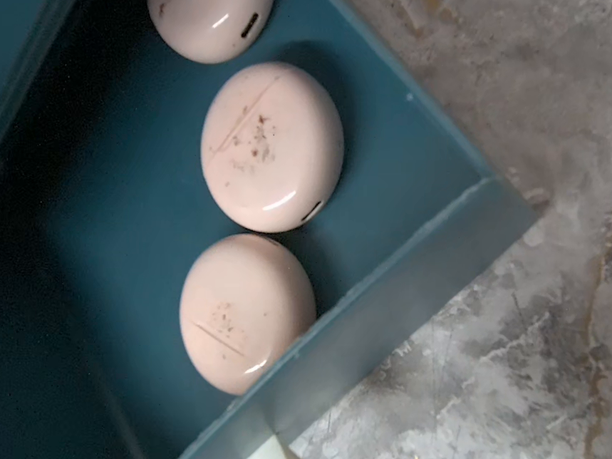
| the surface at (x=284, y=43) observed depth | 16.8 centimetres |
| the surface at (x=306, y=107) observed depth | 14.3 centimetres |
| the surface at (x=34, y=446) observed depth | 18.6 centimetres |
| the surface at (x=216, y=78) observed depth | 18.5 centimetres |
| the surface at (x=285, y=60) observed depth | 16.8 centimetres |
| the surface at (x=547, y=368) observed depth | 12.1 centimetres |
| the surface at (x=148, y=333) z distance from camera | 20.2 centimetres |
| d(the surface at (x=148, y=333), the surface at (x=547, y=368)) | 15.1 centimetres |
